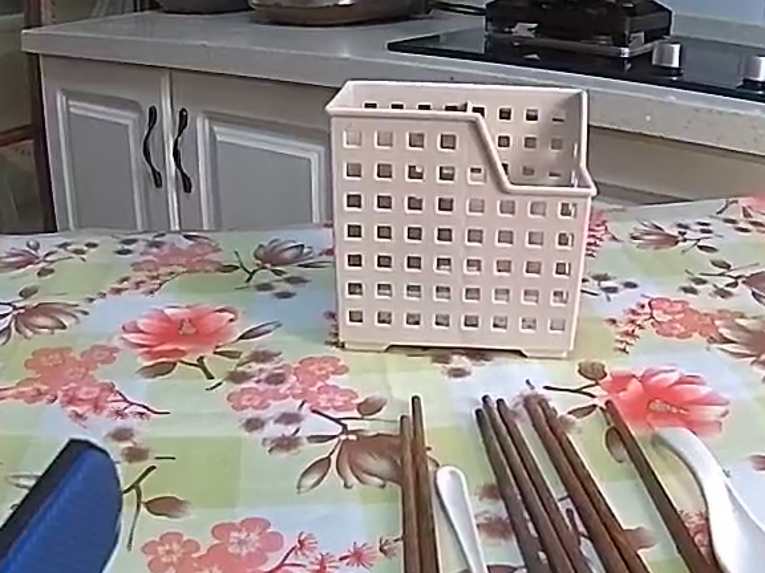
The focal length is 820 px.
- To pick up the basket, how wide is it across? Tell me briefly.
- I'd put it at 0.14 metres.
